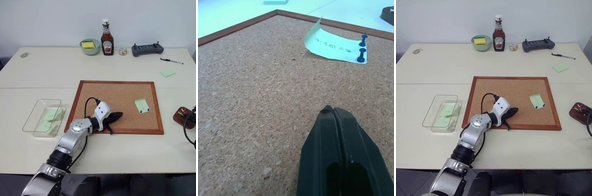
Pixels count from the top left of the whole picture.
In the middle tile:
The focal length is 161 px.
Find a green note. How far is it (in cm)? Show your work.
Location: (332, 42)
Opposite edges: (308, 31), (367, 55)
Size in pixels = sqrt((367 - 308)**2 + (55 - 31)**2) = 64 px
Real size ~ 7.6 cm
Depth = focal length * real size / size in pixels = 161 * 7.6 / 64 = 19.1 cm
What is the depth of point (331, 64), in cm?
17.6
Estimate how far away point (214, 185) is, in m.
0.089
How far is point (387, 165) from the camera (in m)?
0.097
